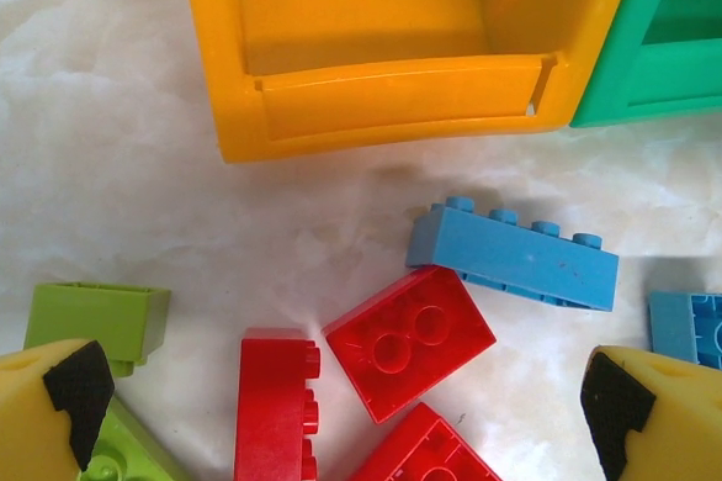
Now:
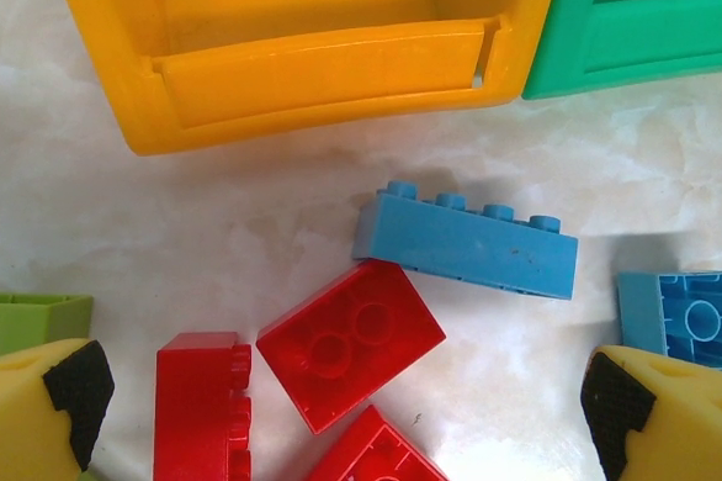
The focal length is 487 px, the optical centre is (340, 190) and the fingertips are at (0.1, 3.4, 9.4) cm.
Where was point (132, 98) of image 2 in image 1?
[233, 111]
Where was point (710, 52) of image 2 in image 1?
out of view
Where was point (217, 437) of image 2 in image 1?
[292, 421]
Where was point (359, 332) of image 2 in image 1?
[417, 332]
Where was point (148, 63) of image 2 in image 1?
[251, 81]
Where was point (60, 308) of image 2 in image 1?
[153, 298]
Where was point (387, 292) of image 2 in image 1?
[444, 297]
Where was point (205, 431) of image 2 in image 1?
[282, 414]
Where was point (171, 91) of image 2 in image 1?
[266, 107]
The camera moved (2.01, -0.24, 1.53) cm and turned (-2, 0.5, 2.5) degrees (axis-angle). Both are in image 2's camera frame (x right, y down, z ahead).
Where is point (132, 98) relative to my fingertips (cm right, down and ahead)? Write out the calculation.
Match in image 1: (233, 111)
Lens distortion: small
With the camera's turn undone = (233, 111) rotated by (2, -0.5, -2.5) degrees = (224, 98)
Disparity in x = 224 - 132 = 92 px
Pixels from centre = 224 - 340 = -116 px
Depth = (focal length × move right - pixels from centre × move ahead) / disparity = (487 × 2.01 - (-116) × 1.53) / 92 = (978.87 - (-177.48)) / 92 = 1156.35 / 92 = 12.6 cm
Right of the camera = (x - centre x) × depth / focal length = (132 - 340) × 12.6 / 487 = -5.4 cm
Down from the camera = (y - centre y) × depth / focal length = (98 - 190) × 12.6 / 487 = -2.4 cm
From the fingertips = (right, down, depth) - fingertips = (-5.4, -2.4, 12.6) - (0.1, 3.4, 9.4) = (-5.5, -5.8, 3.2) cm
Between the fingers? no
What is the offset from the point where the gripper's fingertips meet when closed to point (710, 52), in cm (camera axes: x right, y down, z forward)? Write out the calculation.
Match in image 1: out of view, so can't triangulate
Depth ≈ 16.0 cm
Right of the camera ≈ 12.4 cm
Down from the camera ≈ -4.6 cm
From the fingertips = (right, down, depth) - fingertips = (12.4, -4.6, 16.0) - (0.1, 3.4, 9.4) = (12.3, -8.0, 6.6) cm
Between the fingers? no
